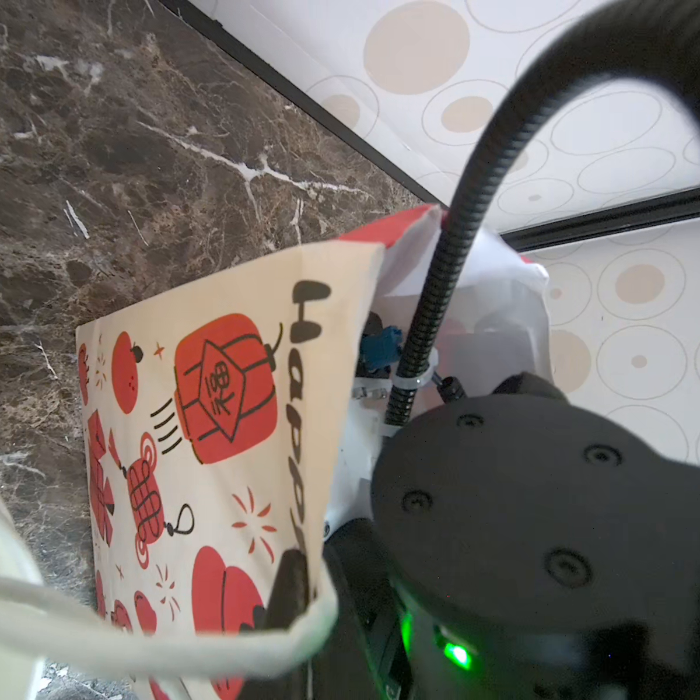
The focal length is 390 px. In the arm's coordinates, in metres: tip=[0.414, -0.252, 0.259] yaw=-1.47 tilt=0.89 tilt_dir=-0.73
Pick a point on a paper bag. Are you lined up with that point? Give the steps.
Paper bag: at (210, 437)
Going straight down, the gripper lands at: (183, 507)
Offset right in the picture ≈ 0.000 m
Offset up in the picture ≈ 0.025 m
Picture right, in the arm's axes = (cos(yaw), sin(yaw)) = (cos(-1.47), sin(-1.47)) = (0.101, -0.995)
Picture up, in the arm's axes = (-sin(yaw), cos(yaw)) = (0.995, 0.101)
Move = offset right × picture right + offset up × picture up = 0.000 × (0.101, -0.995) + 0.025 × (0.995, 0.101) = (0.025, 0.003) m
New position = tip + move = (0.414, -0.252) + (0.025, 0.003) = (0.439, -0.249) m
Distance to move = √(0.025² + 0.003²) = 0.025 m
Lined up (within 0.02 m)? 0.025 ≥ 0.02, so no
